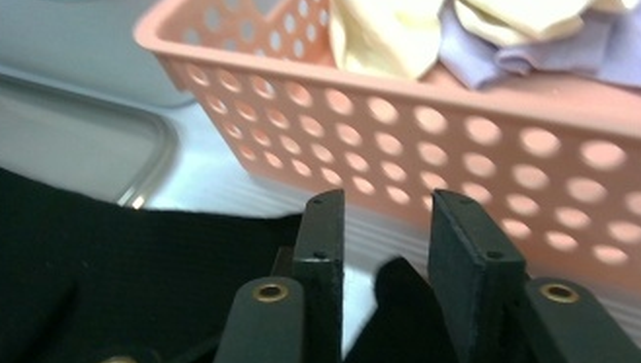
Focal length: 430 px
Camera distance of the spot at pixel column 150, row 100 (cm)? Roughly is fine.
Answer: around 27 cm
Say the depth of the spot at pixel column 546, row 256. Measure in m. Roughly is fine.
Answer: around 0.15 m
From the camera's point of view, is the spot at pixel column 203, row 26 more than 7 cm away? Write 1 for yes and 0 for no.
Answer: 1
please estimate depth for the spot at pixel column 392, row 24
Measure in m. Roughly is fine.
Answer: around 0.22 m
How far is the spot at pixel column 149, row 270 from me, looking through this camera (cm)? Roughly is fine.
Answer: around 19 cm
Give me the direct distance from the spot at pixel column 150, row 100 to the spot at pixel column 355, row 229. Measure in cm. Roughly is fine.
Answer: around 16 cm
